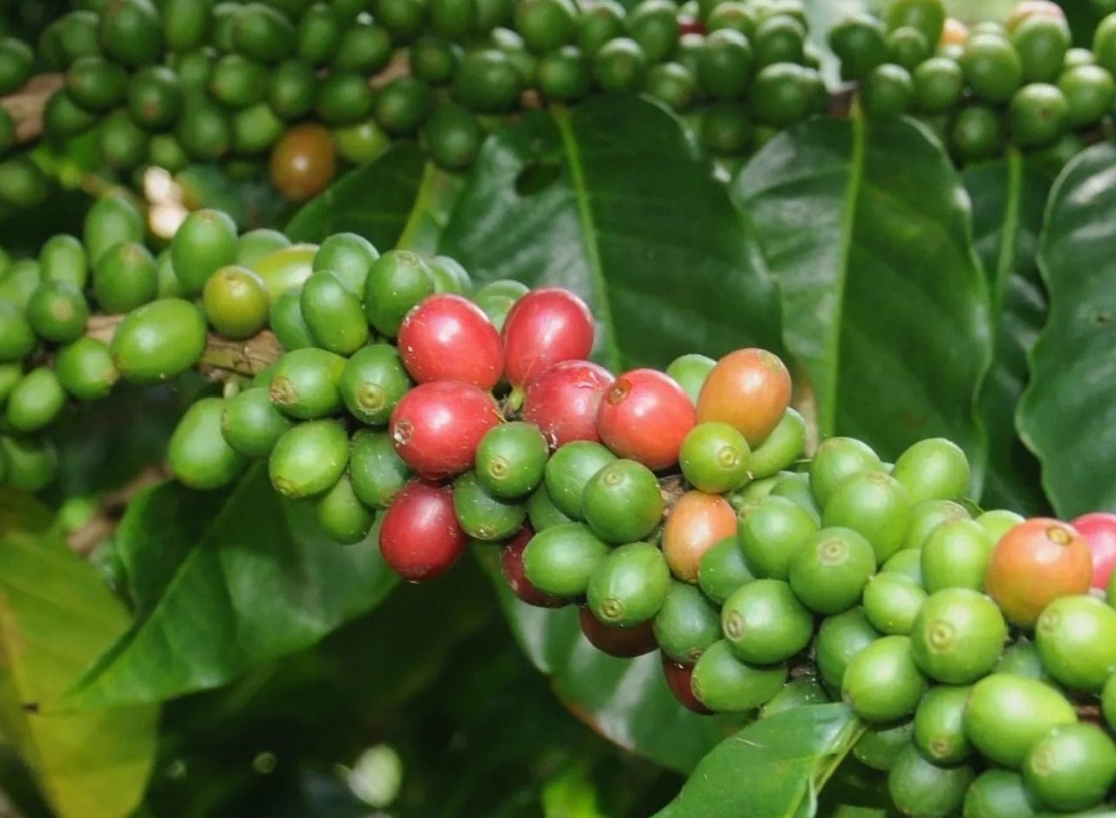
Prompt: whether the brown branch at (x=214, y=348) is farther from the viewer than the blurred leaf at (x=876, y=276)
Response: No

Prompt: Looking at this photo, is the leaf midrib at (x=587, y=230) or the green coffee cherry at (x=1012, y=717) farther from where the picture was taken? Reply in plain English.
Response: The more distant is the leaf midrib.

Prompt: dist the leaf midrib at (x=587, y=230) to the red coffee cherry at (x=441, y=426)? Reply in plain English.
Response: Close to 124 millimeters.

